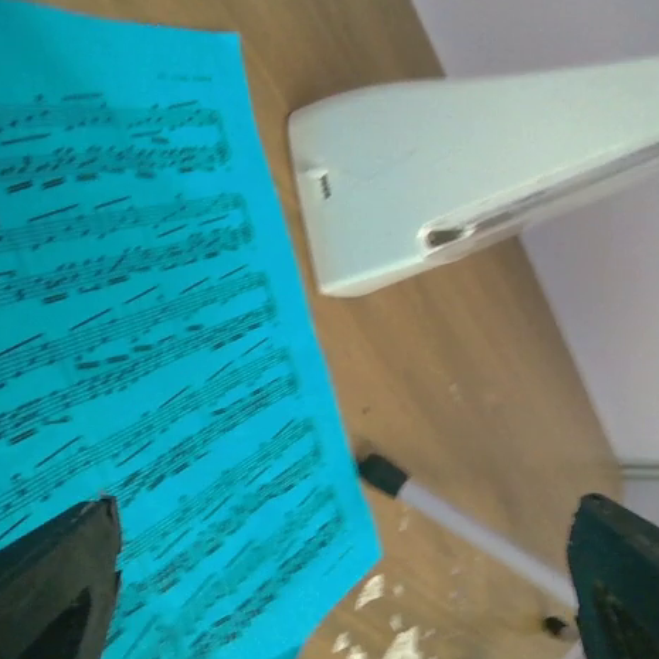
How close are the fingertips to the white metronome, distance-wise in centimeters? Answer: Roughly 20.9 cm
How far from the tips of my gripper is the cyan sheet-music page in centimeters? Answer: Roughly 14.1 cm
